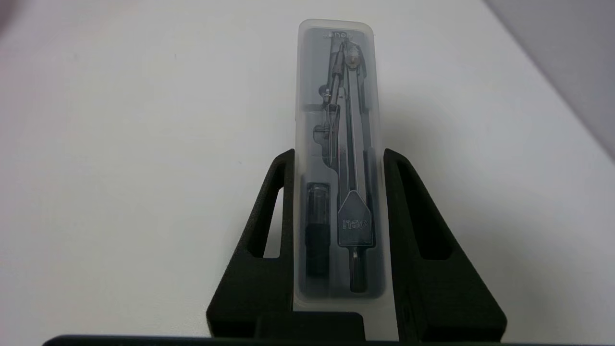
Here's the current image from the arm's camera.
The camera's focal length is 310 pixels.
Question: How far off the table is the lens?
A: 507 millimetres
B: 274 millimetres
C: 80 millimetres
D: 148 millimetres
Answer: D: 148 millimetres

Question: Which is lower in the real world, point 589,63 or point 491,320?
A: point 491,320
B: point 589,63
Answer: B: point 589,63

